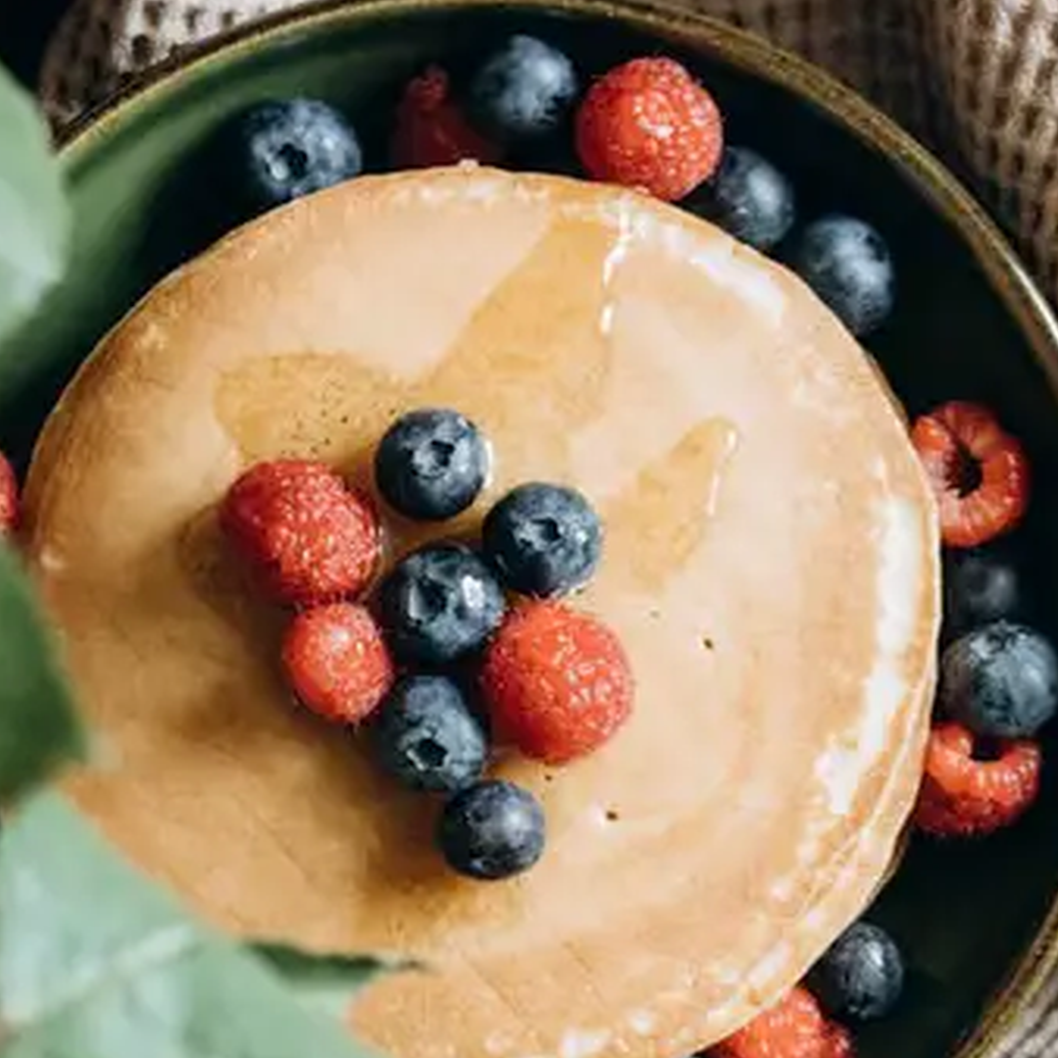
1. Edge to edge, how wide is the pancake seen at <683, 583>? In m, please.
Approximately 0.124 m
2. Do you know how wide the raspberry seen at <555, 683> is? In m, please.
Approximately 0.020 m
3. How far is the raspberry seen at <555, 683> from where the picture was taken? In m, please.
Approximately 0.562 m
